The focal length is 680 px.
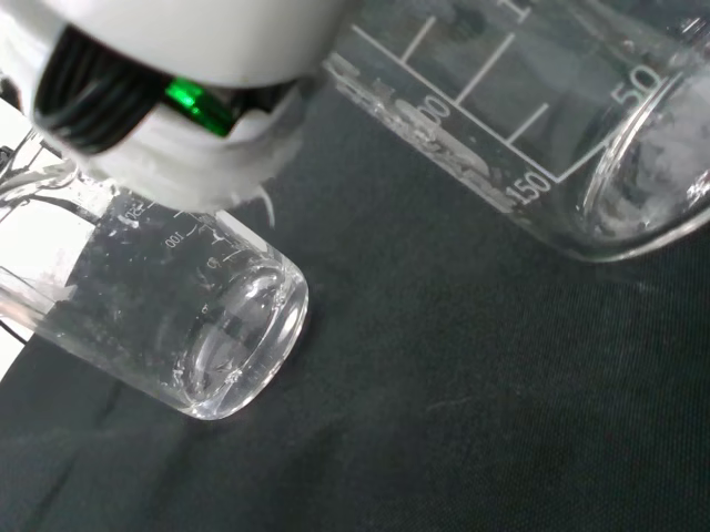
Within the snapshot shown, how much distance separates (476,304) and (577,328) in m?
0.032

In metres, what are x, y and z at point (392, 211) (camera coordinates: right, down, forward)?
(0.011, -0.019, 0.228)

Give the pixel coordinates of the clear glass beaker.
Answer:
(533, 123)

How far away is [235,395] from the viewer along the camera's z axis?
219 millimetres

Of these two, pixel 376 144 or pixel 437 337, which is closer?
pixel 437 337

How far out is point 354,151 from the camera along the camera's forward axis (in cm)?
28.1

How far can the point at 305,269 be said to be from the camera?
0.247 meters

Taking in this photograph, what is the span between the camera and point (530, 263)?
0.165m

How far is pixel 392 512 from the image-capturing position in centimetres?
14.8

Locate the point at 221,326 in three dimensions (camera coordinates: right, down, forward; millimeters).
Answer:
(-43, 19, 212)

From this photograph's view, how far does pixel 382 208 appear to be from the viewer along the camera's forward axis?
0.234m

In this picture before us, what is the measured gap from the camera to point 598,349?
0.135m

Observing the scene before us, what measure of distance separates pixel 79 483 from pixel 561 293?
0.716 feet

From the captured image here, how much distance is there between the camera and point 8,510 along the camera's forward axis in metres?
0.317

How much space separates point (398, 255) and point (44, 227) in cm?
10.0

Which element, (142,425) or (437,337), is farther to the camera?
(142,425)

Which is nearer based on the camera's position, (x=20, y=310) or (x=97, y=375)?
(x=20, y=310)

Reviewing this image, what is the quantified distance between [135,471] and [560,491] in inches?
6.88
